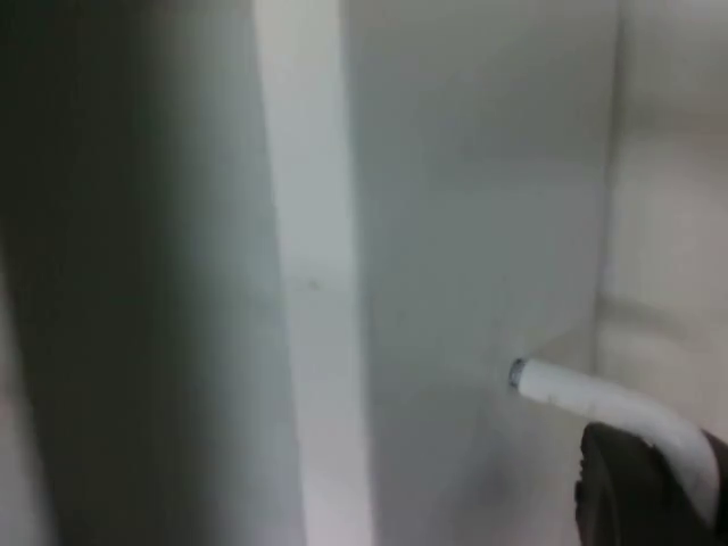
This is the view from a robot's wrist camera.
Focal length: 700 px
Report the depth value at the surface at [640, 497]. Report lengths in centimeters. Reply in plain English.
Maybe 9.2 cm.
Tell me the distance from the viewpoint to the surface at [634, 253]. Report lengths in centimeters. Reply in plain English.
About 14.2 cm from the camera.
Between the surface at [667, 427] and the surface at [634, 253], what's the distance, in centimeters? Reply in plain English.
Around 4.8 cm, point to point.
Find the real distance, not the image one, between the surface at [646, 451] and the surface at [659, 424]. Report lengths in centimeters. Reply in plain English.
Around 0.4 cm, point to point.
The surface at [659, 361] is how far from the camera, in centimeters? Reply in plain English.
Approximately 14.5 cm.
In this picture, how far from the camera is the surface at [667, 427], in centimeters? Reply in plain English.
Maybe 10.5 cm.
What's the distance from my viewpoint to the surface at [646, 451], in centimeters? Reply in plain English.
I'd estimate 10.5 cm.
How far from the camera would you say the surface at [659, 424] is, in centimeters? Reply in plain English.
Around 10.5 cm.
